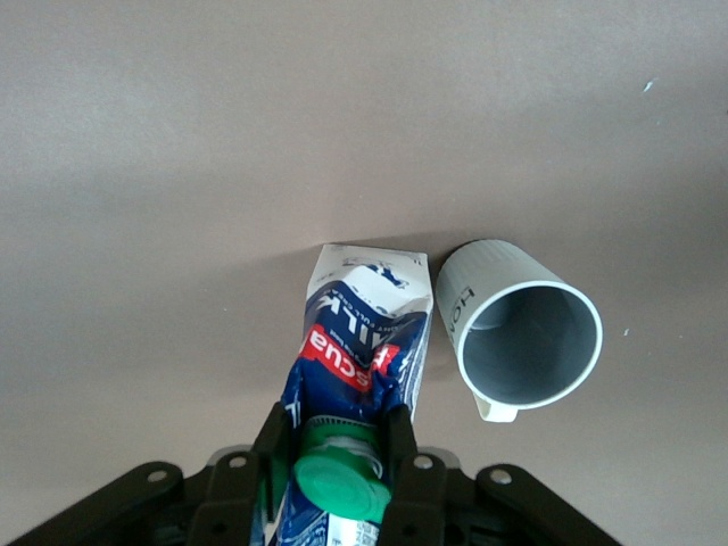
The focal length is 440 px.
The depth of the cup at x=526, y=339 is 31.3 cm.
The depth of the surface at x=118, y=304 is 33.9 cm.
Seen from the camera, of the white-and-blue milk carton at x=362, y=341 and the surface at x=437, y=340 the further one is the surface at x=437, y=340.
